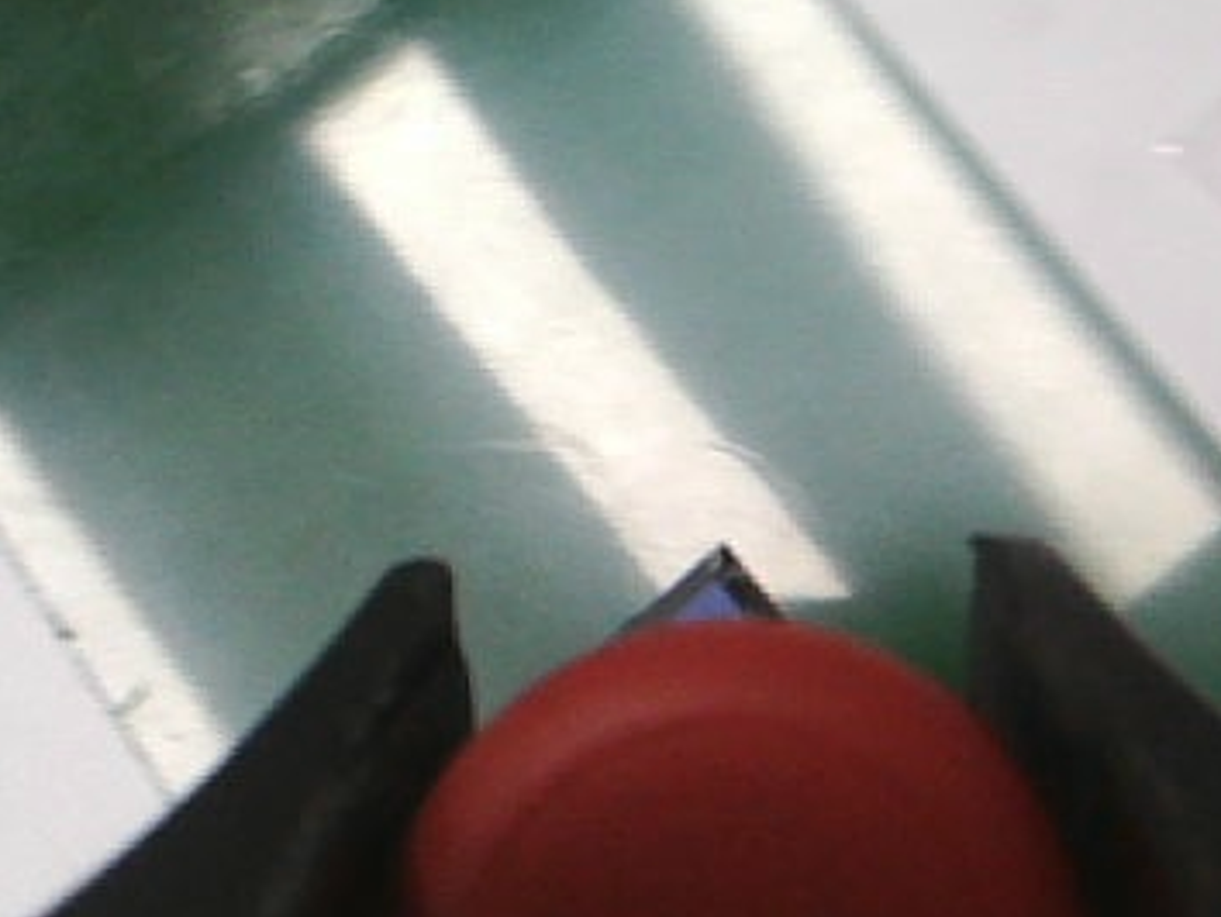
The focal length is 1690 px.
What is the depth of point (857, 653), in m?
0.09
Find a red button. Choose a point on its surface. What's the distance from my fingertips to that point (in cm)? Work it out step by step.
Where the fingertips would meet: at (746, 688), depth ≈ 11.7 cm
Red button: at (739, 856), depth ≈ 8.3 cm
Ahead = object depth - fingertip depth = 8.3 - 11.7 = -3.4 cm
Right of the fingertips ≈ -0.1 cm
Down from the fingertips ≈ -0.1 cm
Distance = √(ahead² + right² + down²) = √((-3.4)² + (-0.1)² + (-0.1)²) = 3.4 cm
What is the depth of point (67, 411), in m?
0.25
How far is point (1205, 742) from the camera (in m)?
0.09
